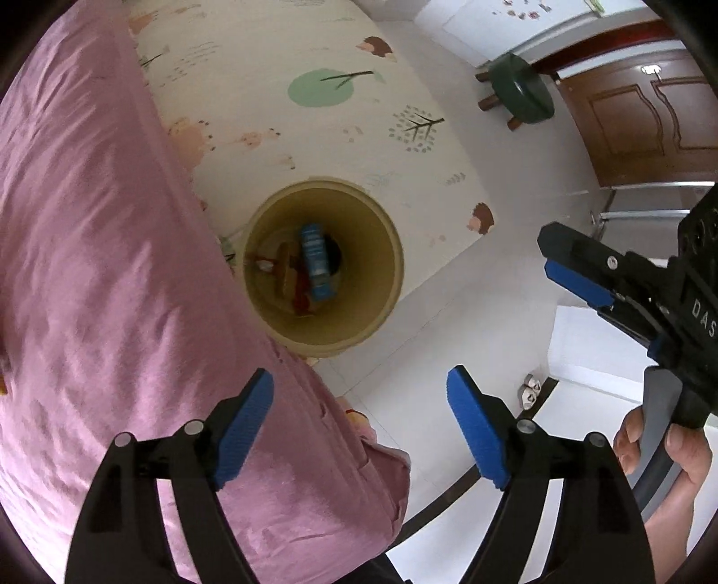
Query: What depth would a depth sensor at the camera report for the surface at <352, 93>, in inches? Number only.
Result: 26
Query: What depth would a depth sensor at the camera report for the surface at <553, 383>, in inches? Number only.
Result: 45
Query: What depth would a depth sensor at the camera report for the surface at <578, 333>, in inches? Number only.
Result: 40
